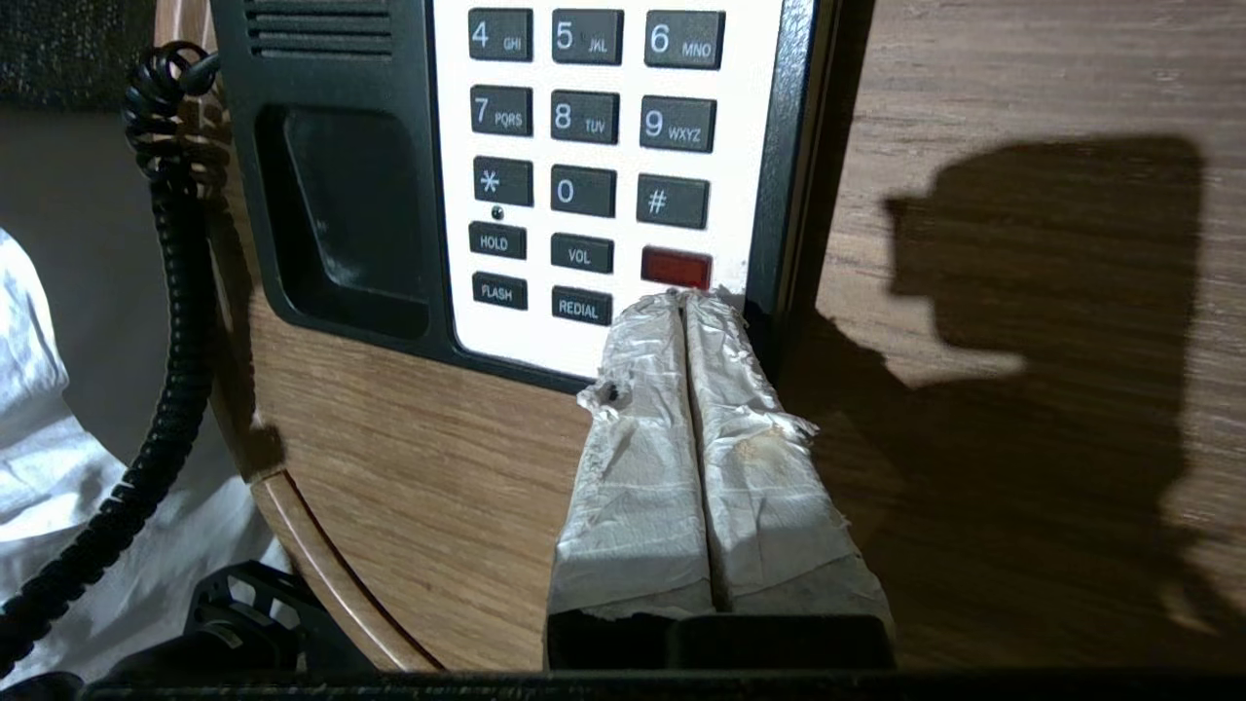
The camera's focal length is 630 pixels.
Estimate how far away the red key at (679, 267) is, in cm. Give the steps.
Physical size ≈ 1.5 cm
Endpoints: (642, 263), (711, 272)
Size in the image = √((711 − 642)² + (272 − 263)²) = 70 px
Distance from the camera = focal length × physical size / size in the image = 630 × 1.5 / 70 = 13.5 cm
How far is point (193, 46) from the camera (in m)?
0.201
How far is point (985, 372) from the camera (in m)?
0.150
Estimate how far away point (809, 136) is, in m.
0.122
